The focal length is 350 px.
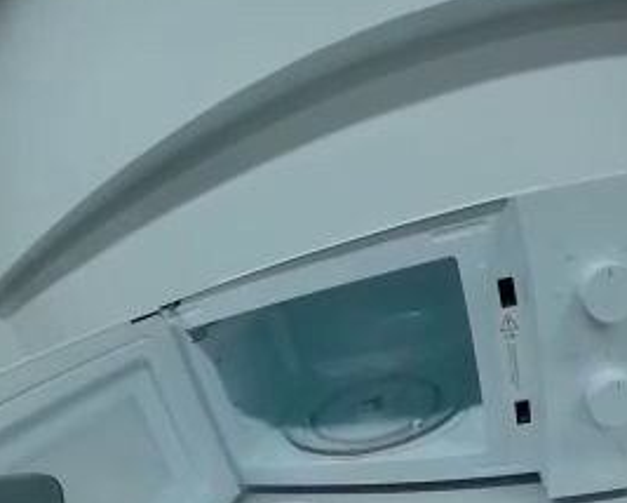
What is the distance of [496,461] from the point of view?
0.255 meters

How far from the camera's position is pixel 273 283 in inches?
12.46

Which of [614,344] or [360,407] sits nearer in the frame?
[614,344]

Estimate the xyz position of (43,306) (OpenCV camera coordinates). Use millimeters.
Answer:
(-1399, 212, 1579)

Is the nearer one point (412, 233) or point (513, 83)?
point (412, 233)

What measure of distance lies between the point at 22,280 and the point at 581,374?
2.256 metres

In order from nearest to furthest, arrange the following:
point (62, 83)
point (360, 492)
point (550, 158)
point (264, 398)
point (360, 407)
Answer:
point (360, 492)
point (360, 407)
point (264, 398)
point (550, 158)
point (62, 83)

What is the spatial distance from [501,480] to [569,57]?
96.6 cm

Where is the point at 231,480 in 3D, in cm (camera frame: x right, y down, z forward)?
(-9.7, 25.7, 34.2)

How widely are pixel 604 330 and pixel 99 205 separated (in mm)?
1495

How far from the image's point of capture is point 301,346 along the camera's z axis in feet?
1.961

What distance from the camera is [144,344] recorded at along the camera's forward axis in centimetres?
31.9

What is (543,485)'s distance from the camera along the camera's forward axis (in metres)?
0.240

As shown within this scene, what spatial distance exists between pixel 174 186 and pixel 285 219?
1.400ft

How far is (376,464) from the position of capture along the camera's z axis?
29.9 centimetres

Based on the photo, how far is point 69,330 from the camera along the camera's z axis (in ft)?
4.968

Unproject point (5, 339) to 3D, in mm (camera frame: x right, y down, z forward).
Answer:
(-1973, 441, 1809)

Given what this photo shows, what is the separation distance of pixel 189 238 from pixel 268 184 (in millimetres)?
345

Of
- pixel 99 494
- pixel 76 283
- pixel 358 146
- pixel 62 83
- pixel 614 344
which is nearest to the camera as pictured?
pixel 614 344

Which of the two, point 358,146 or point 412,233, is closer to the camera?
point 412,233

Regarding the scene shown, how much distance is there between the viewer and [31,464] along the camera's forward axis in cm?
19.7

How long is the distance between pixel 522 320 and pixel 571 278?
0.184ft

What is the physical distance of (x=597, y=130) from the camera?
2.449ft
